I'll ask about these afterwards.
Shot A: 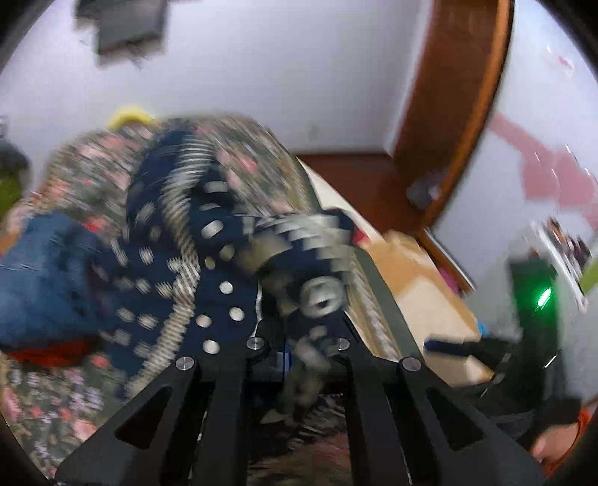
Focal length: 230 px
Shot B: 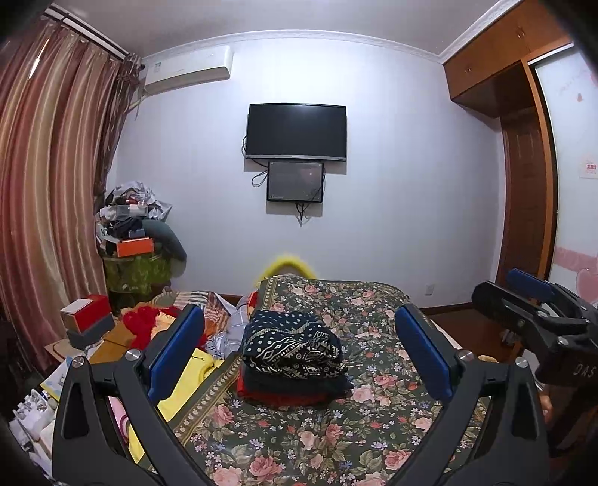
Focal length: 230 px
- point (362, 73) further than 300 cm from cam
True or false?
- false
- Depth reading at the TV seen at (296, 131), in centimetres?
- 150.3 cm
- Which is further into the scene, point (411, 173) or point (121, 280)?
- point (411, 173)
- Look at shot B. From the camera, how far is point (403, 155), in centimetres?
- 160.1 cm
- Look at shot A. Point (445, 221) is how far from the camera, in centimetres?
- 103.4 cm
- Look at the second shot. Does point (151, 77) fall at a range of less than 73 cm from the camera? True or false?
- false
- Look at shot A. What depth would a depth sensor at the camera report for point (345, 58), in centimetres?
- 121.4 cm
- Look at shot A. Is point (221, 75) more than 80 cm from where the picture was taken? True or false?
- true
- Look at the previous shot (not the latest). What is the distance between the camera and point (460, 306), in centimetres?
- 30.5 cm
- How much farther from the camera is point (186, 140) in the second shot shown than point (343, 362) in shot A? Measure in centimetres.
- 149.3 cm
